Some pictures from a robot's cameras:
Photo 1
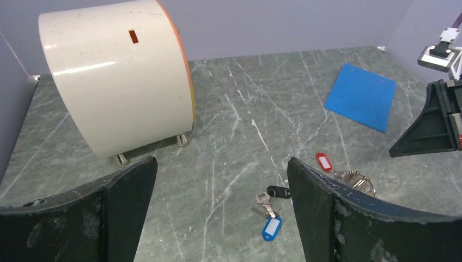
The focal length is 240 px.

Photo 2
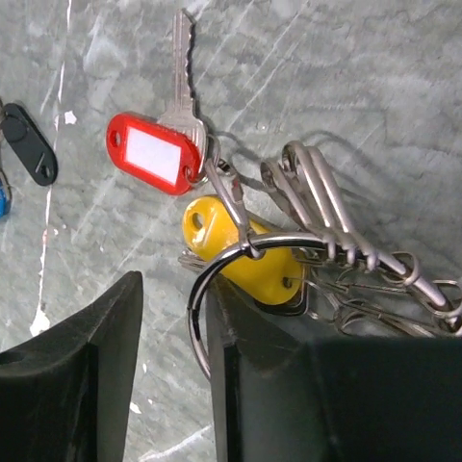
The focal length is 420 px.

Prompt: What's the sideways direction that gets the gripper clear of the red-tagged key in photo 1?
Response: left

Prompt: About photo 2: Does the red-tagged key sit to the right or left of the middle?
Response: left

